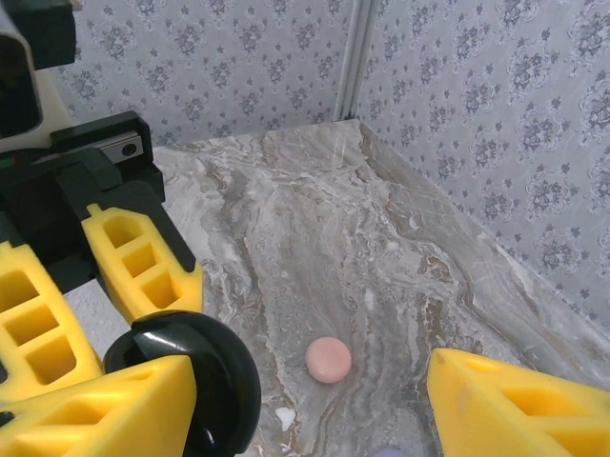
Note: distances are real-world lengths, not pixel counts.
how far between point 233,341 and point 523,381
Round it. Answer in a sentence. From point 233,341 to point 523,381 it is 7 centimeters.
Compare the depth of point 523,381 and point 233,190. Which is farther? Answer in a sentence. Of the two, point 523,381 and point 233,190, the farther is point 233,190.
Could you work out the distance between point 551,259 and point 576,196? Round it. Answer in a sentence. Measured point to point, point 551,259 and point 576,196 are 10 centimeters apart.
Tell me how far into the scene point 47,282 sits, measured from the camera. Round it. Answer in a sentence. The depth of point 47,282 is 11 centimeters.
